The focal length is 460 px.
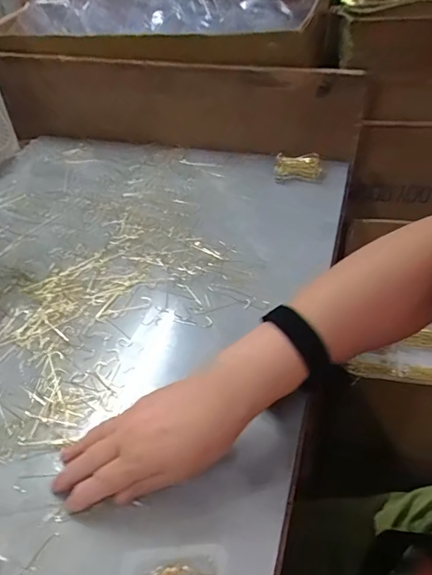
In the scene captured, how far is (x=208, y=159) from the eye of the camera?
82.3 cm

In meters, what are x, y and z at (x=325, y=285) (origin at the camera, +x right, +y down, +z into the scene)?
(0.089, -0.002, 0.368)

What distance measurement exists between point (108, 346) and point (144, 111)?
0.59 m

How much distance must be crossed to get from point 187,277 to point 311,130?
404 mm

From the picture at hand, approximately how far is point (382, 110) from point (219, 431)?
65.8 cm

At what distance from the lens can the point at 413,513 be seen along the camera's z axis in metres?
0.50

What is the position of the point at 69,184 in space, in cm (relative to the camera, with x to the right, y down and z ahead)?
(-24.7, -17.4, 77.1)

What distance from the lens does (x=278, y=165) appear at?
2.507 feet

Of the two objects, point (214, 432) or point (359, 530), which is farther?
point (359, 530)

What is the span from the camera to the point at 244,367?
341 millimetres

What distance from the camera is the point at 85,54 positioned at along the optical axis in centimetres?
87.9

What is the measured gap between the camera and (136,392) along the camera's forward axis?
0.44 m

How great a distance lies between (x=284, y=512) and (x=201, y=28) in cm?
86.0

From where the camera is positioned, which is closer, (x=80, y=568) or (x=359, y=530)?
(x=80, y=568)

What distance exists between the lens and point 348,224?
77.7cm

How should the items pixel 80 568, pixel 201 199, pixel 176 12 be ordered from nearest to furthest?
1. pixel 80 568
2. pixel 201 199
3. pixel 176 12

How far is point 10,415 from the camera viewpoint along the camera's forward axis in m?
0.43

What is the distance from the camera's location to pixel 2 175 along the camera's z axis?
32.58 inches

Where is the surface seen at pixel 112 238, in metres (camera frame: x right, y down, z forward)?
(-0.147, -0.070, 0.649)

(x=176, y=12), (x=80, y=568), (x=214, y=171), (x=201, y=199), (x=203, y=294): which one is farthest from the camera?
(x=176, y=12)

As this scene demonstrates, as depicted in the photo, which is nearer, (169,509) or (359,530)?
(169,509)

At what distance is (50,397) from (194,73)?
0.59 metres

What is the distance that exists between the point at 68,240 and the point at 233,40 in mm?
411
